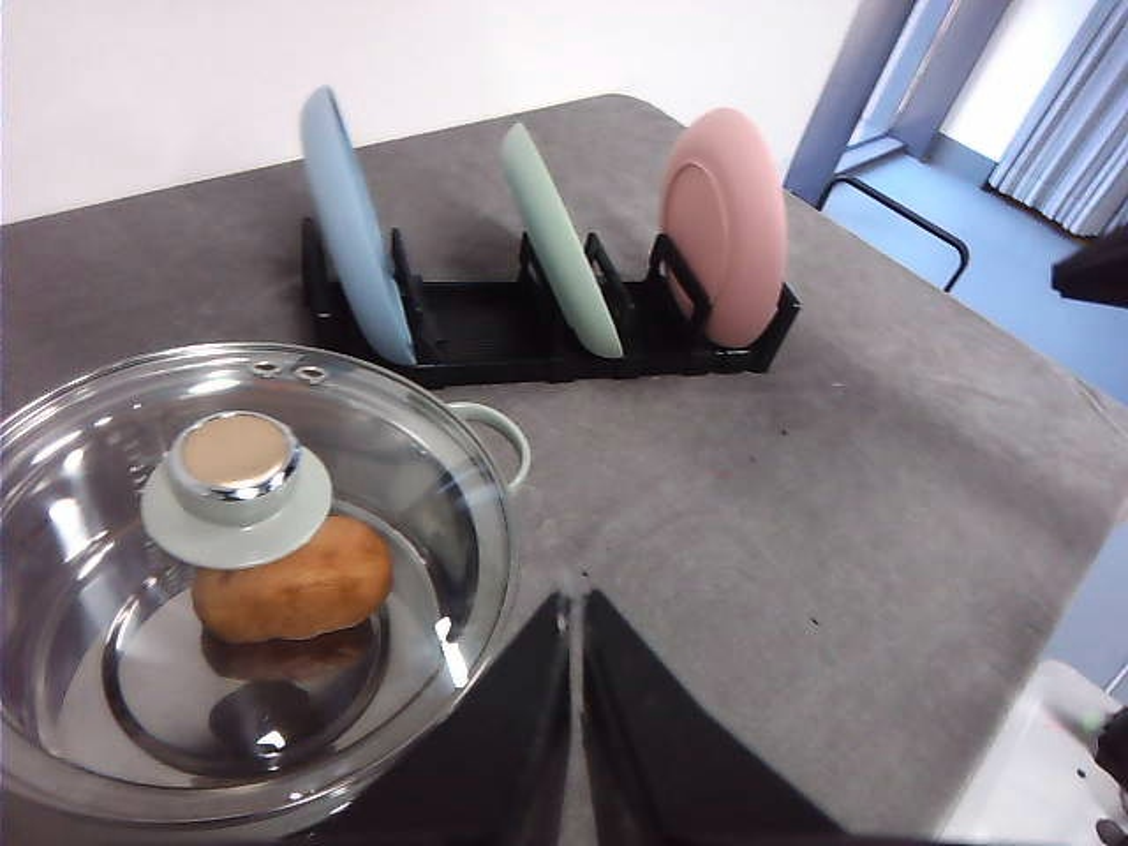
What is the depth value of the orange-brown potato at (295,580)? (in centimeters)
38.9 cm.

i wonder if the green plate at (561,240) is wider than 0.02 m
Yes.

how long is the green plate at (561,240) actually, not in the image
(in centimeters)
19.0 cm.

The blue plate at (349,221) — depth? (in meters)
0.505 m.

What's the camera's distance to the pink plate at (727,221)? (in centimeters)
62.1 cm.

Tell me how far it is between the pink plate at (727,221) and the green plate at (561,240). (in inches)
5.3 in.

